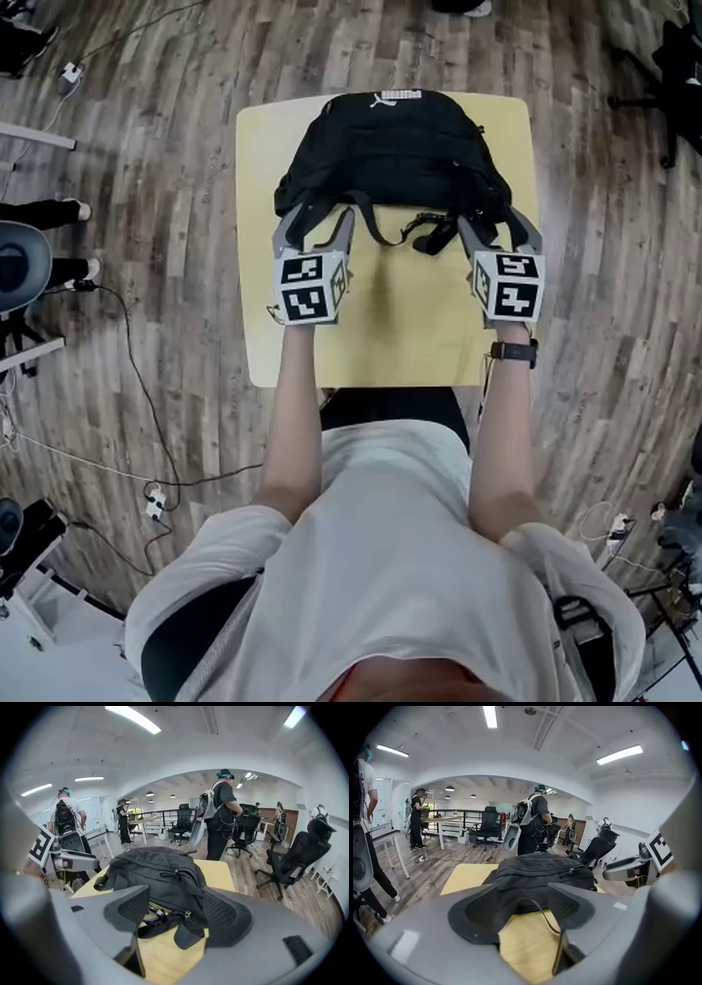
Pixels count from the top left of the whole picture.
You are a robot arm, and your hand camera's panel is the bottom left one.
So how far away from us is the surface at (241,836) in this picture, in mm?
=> 1410 millimeters
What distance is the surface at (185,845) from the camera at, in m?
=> 2.369 meters
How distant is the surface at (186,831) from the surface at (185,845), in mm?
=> 411 millimeters
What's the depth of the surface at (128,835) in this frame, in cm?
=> 267.7 centimeters
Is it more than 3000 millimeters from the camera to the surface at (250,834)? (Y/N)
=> N
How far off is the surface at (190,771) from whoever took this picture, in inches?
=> 78.4 inches
